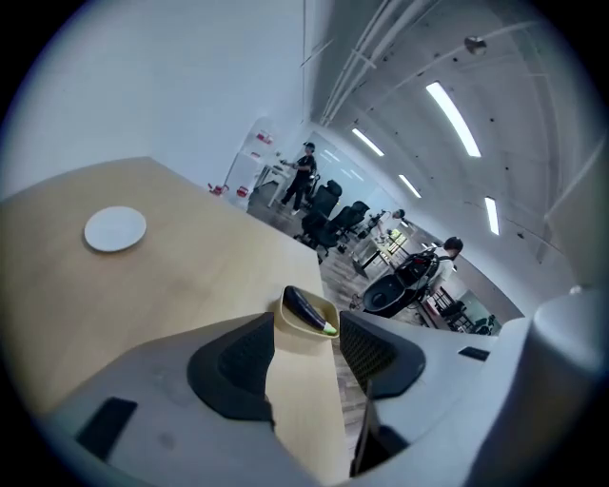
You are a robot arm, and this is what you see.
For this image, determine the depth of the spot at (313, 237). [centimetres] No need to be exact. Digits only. 188
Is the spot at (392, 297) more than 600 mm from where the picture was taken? Yes
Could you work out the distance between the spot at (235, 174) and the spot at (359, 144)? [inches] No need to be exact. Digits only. 166
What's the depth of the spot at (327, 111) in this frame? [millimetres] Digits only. 2765
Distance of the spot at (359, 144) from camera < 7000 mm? Yes
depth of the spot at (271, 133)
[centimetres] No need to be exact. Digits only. 130
